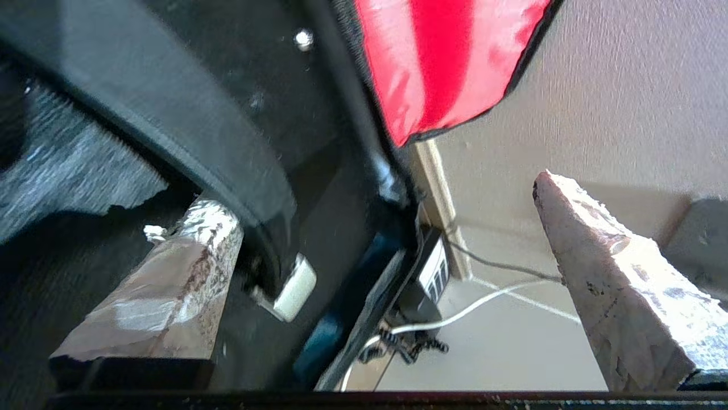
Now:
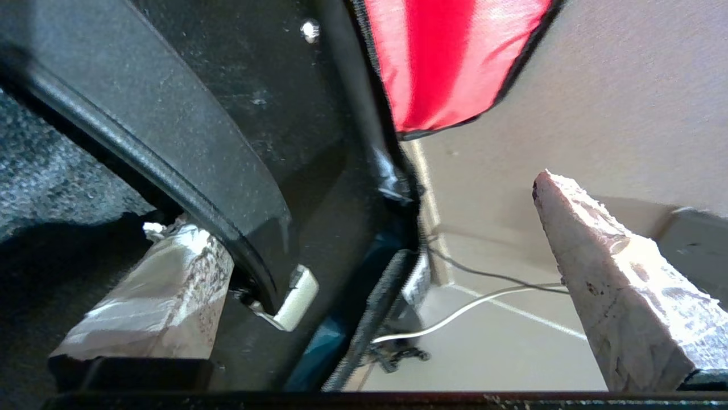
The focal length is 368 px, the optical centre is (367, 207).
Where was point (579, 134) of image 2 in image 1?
[590, 123]
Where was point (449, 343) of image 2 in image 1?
[467, 335]
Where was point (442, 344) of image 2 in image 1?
[461, 336]
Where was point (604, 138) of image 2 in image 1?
[614, 126]
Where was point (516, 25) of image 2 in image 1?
[520, 18]
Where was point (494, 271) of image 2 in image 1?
[512, 264]
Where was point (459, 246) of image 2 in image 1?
[477, 239]
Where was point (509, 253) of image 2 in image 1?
[526, 245]
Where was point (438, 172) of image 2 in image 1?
[453, 164]
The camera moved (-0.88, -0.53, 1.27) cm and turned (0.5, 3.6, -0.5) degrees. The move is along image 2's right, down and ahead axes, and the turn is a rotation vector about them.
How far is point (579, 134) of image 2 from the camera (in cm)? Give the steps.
Match in image 1: (590, 123)
Lens distortion: small
Without the rotation = (590, 123) rotated by (-0.5, -3.6, 0.5) degrees = (560, 131)
Parallax in x = 560 − 579 = -19 px
Pixels from centre = 560 − 367 = 193 px
Depth = (focal length × move right − pixels from centre × move ahead) ÷ parallax = (368 × (-0.88) − 193 × 1.27) ÷ (-19) = (-323.84 − 245.11) ÷ (-19) = -568.95 ÷ (-19) = 29.9 cm
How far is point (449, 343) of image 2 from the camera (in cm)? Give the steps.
Match in image 1: (467, 335)
Lens distortion: small
Without the rotation = (467, 335) rotated by (-0.5, -3.6, 0.5) degrees = (442, 337)
Parallax in x = 442 − 449 = -7 px, too small to triangulate
Depth by eye ≈ 67.7 cm
